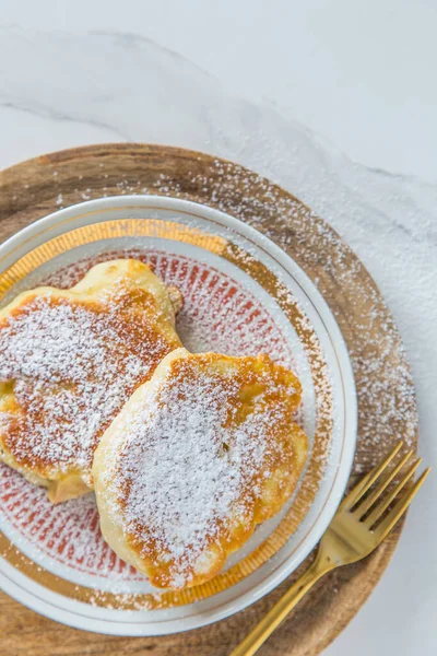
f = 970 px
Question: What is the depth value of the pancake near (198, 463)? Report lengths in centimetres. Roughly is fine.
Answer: 42 cm, roughly.

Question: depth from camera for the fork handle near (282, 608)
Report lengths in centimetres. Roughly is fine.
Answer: It's about 45 cm away.

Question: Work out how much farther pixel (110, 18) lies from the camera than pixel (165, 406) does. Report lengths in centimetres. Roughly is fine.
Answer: Pixel (110, 18) is 8 cm farther back.

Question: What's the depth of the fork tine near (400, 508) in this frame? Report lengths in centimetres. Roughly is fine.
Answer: 46 cm or so.

